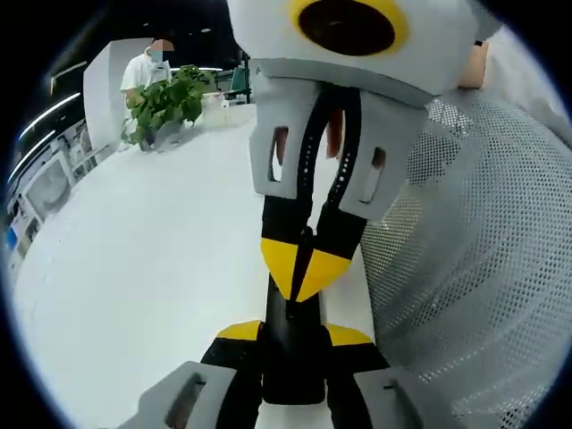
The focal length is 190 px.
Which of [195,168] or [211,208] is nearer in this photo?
[211,208]

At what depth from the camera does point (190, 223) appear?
0.655ft

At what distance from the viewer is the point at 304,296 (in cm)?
11.3

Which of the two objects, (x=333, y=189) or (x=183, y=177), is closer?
(x=333, y=189)

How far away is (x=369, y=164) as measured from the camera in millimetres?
76

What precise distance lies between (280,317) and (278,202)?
0.08 meters

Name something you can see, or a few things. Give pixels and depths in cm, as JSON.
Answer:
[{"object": "black remote", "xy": [290, 353], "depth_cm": 9.6}]

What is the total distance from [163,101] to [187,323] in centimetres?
66.3

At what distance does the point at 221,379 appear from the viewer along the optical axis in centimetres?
4.7

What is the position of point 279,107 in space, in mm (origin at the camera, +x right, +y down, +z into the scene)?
(-8, -56, 72)

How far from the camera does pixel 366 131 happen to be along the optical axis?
0.230 ft

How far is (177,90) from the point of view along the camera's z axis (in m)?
0.40

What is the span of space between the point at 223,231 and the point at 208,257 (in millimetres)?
38

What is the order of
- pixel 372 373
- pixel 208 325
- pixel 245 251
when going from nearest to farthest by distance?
pixel 372 373
pixel 208 325
pixel 245 251

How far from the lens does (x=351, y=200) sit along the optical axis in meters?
0.08

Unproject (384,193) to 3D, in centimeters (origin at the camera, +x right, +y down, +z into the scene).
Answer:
(4.1, -1.8, 7.9)

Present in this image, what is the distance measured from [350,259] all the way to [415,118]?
0.253ft

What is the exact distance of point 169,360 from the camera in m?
0.09
